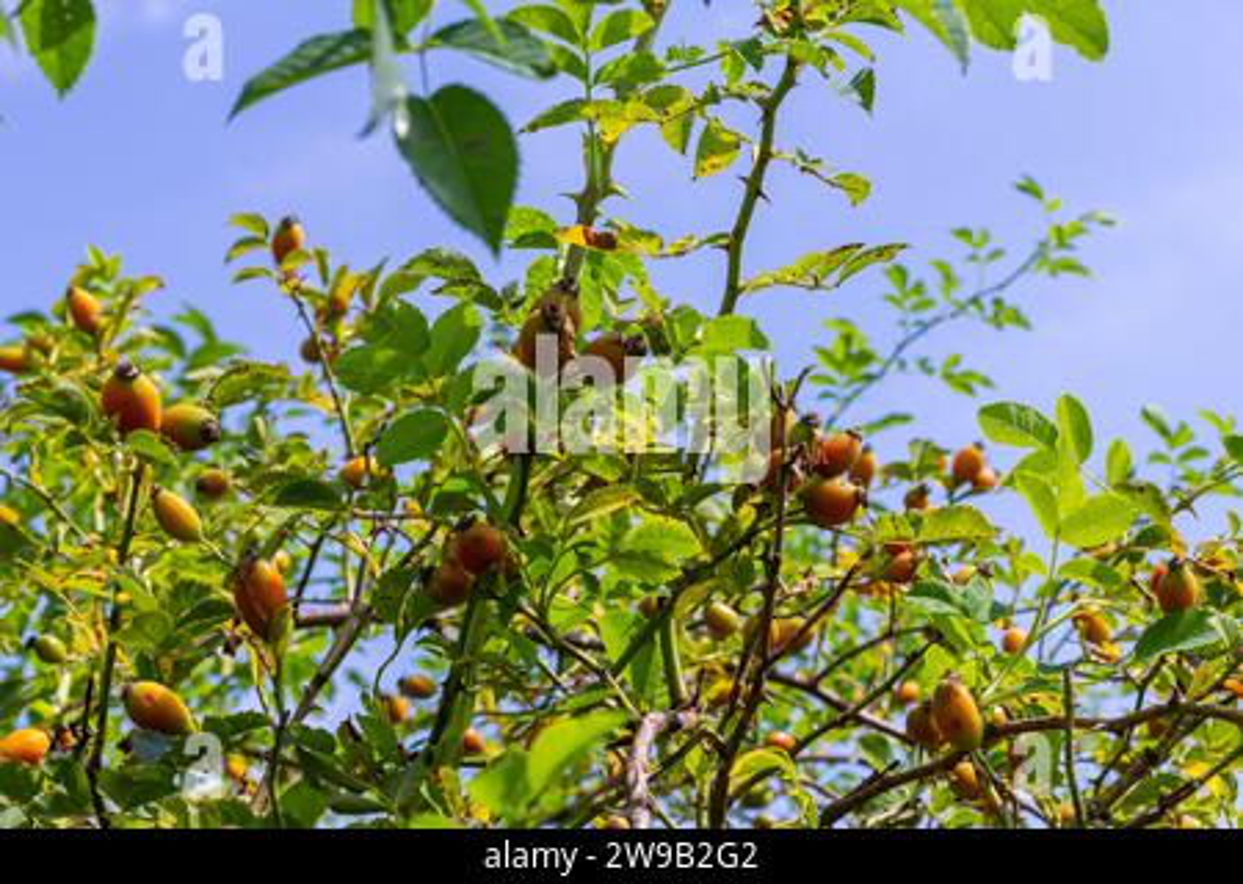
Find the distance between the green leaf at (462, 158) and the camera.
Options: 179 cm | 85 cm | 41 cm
41 cm

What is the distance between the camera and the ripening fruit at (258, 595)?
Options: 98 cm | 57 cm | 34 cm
57 cm

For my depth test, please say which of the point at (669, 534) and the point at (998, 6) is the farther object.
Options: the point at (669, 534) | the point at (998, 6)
the point at (669, 534)

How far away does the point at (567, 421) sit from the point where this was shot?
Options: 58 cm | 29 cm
58 cm

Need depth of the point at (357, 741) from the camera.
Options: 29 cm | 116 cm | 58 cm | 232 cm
58 cm

